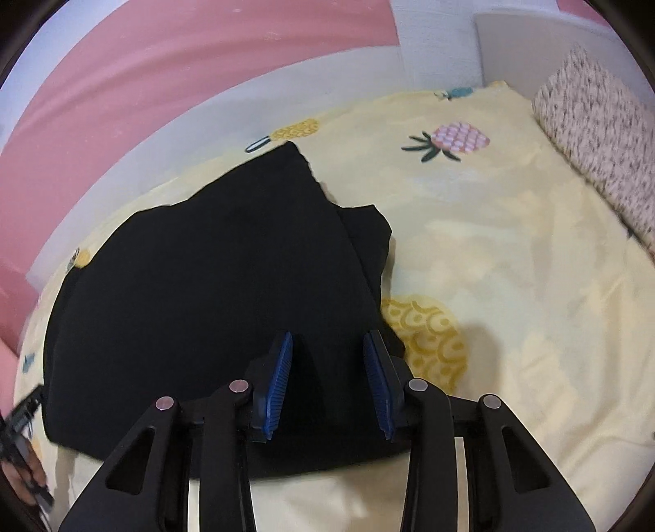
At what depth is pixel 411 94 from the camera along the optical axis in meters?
0.546

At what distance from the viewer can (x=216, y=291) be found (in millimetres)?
152

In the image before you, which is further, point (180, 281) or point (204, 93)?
point (204, 93)

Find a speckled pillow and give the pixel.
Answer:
[593, 122]

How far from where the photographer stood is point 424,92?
0.550 meters

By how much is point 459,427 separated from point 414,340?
0.123 m

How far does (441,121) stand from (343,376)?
54.1cm

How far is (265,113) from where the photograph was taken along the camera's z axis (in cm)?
54.2

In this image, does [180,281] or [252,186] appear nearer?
[180,281]

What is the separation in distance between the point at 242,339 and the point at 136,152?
2.313ft

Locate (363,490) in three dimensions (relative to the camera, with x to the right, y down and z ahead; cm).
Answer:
(2.4, 13.7, 11.6)

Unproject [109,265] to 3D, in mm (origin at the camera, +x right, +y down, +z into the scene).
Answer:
(-239, -10, 201)

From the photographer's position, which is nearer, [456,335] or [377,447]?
[377,447]

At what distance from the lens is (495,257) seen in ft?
0.680

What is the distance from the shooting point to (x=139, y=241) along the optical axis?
207mm

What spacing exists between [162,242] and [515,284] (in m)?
0.322

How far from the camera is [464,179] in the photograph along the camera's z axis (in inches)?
11.85

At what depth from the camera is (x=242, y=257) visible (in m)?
0.164
